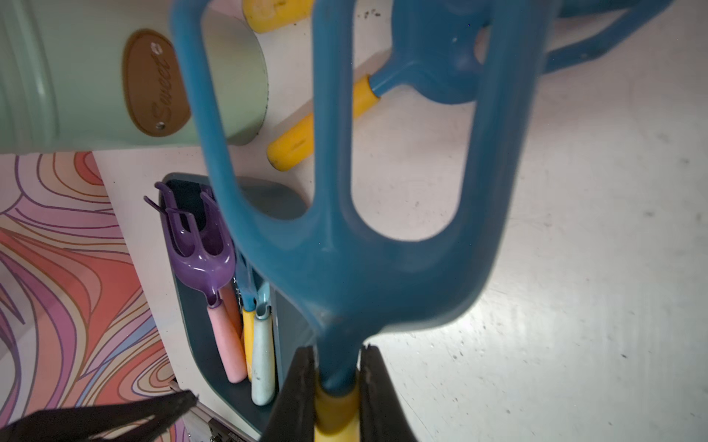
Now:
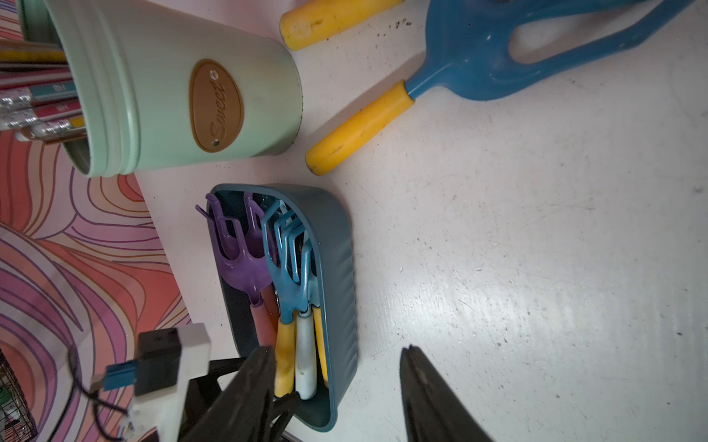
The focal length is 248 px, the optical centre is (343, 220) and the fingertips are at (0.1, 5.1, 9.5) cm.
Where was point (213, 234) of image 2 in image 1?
[165, 227]
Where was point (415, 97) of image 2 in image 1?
[380, 95]
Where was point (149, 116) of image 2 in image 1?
[68, 87]
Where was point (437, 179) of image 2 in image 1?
[401, 184]
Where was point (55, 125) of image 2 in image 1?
out of view
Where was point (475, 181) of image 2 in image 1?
[437, 188]
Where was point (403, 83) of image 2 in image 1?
[367, 78]
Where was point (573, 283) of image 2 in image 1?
[527, 300]
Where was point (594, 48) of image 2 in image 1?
[557, 57]
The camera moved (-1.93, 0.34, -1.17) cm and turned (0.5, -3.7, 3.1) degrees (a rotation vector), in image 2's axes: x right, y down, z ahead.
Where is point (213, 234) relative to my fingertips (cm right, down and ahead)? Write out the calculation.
Match in image 1: (165, 227)
Lens distortion: small
Without the rotation = (165, 227) rotated by (-0.5, 3.7, -3.1) degrees = (189, 238)
Parallax in x = 189 − 213 = -24 px
Pixels from centre = 189 − 343 = -154 px
Depth = (focal length × move right − pixels from centre × move ahead) ÷ parallax = (248 × (-1.93) − (-154) × (-1.17)) ÷ (-24) = (-478.64 − 180.18) ÷ (-24) = -658.82 ÷ (-24) = 27.5 cm
Right of the camera ≈ -14.3 cm
Down from the camera ≈ 1.4 cm
Offset = (right, down, depth) − fingertips = (-14.3, 1.4, 27.5) − (0.1, 5.1, 9.5) = (-14.4, -3.7, 18.0) cm
Between the fingers? no
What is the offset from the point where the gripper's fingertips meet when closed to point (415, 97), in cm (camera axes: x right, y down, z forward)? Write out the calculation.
Match in image 1: (380, 95)
Lens distortion: small
Without the rotation = (380, 95) rotated by (-0.5, 3.7, -3.1) degrees = (390, 94)
Parallax in x = 390 − 415 = -25 px
Pixels from centre = 390 − 343 = 47 px
Depth = (focal length × move right − pixels from centre × move ahead) ÷ parallax = (248 × (-1.93) − 47 × (-1.17)) ÷ (-25) = (-478.64 − (-54.99)) ÷ (-25) = -423.65 ÷ (-25) = 16.9 cm
Right of the camera ≈ 4.9 cm
Down from the camera ≈ -7.9 cm
Offset = (right, down, depth) − fingertips = (4.9, -7.9, 16.9) − (0.1, 5.1, 9.5) = (4.8, -13.0, 7.4) cm
Between the fingers? no
